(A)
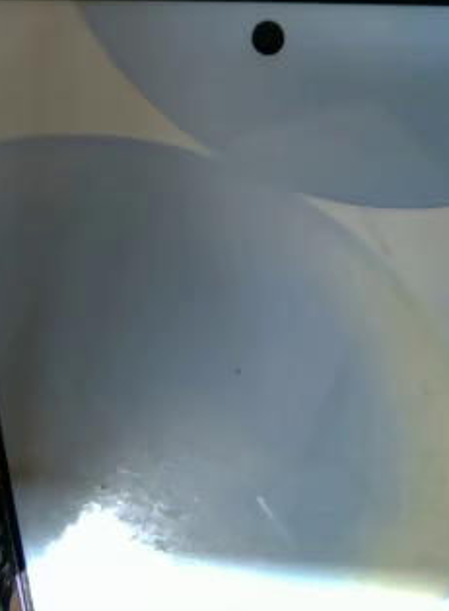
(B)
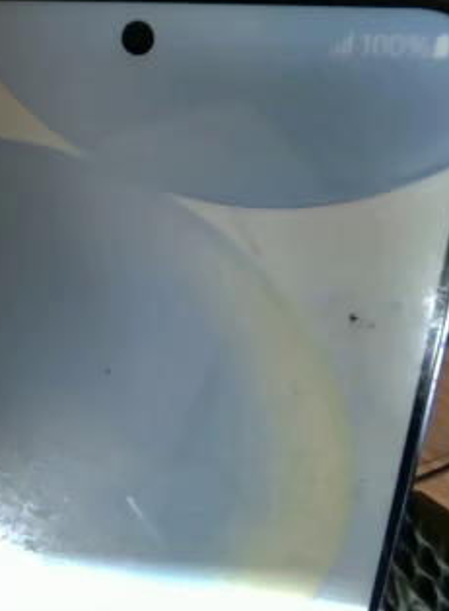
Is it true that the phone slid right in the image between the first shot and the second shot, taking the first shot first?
no

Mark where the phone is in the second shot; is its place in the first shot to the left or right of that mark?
right

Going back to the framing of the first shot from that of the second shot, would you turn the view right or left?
left

